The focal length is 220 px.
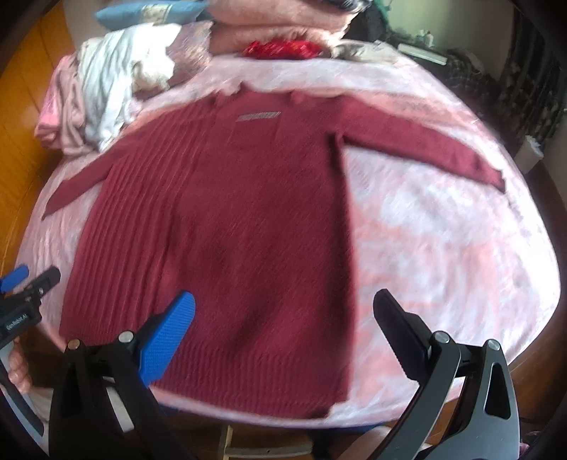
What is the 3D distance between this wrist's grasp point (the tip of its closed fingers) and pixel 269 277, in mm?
110

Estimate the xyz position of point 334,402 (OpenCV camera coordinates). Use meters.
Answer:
(0.048, 0.165, 0.160)

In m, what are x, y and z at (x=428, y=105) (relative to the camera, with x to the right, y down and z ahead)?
(0.379, -0.334, 0.409)

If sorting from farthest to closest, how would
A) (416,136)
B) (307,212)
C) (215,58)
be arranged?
(215,58), (416,136), (307,212)

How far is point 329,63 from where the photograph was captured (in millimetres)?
544

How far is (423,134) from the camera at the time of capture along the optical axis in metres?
0.34

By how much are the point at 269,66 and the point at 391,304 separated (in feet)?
2.48

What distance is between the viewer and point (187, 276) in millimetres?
249

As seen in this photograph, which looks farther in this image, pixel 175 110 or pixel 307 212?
pixel 175 110

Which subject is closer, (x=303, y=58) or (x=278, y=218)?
(x=278, y=218)

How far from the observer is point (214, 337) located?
0.21m

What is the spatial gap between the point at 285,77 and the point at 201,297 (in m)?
0.58

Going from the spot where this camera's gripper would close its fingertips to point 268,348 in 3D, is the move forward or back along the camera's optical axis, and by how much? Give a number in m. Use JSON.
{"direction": "forward", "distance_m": 0.067}

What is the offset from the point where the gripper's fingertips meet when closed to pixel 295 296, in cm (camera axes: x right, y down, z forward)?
(1.0, 3.0, 9.3)

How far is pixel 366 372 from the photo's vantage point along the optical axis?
17.9 cm

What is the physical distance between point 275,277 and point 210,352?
112mm

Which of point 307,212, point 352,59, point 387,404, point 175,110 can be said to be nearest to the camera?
point 387,404

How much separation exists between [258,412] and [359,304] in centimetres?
16.1

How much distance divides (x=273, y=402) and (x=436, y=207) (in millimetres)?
328

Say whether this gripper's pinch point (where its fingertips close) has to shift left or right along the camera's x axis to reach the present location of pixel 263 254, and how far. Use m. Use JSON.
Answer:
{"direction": "left", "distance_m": 0.025}

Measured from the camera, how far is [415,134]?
0.34m

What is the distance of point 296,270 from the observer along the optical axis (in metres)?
0.24

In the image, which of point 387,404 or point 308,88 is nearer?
point 387,404

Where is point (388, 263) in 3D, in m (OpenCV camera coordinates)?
(0.122, 0.037, 0.235)

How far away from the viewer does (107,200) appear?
32.2 cm

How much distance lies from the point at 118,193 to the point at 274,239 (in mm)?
326

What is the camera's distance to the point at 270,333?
0.20 meters
